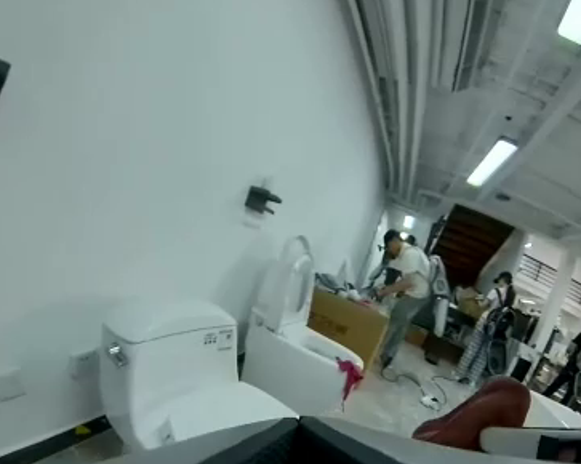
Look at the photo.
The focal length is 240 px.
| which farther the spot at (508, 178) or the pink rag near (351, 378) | spot at (508, 178) |
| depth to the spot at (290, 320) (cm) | 133 |
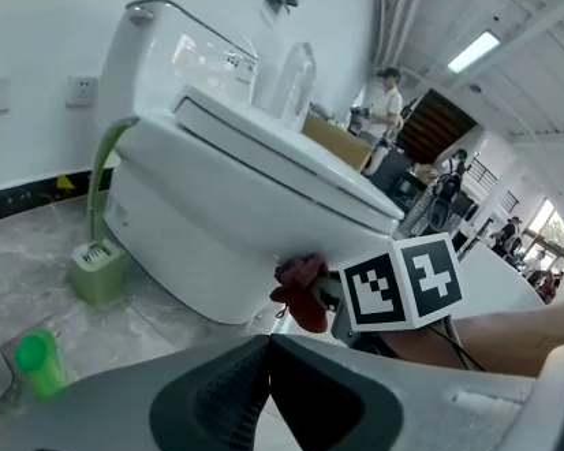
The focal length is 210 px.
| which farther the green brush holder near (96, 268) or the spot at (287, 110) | spot at (287, 110) |
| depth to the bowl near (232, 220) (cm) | 30 |
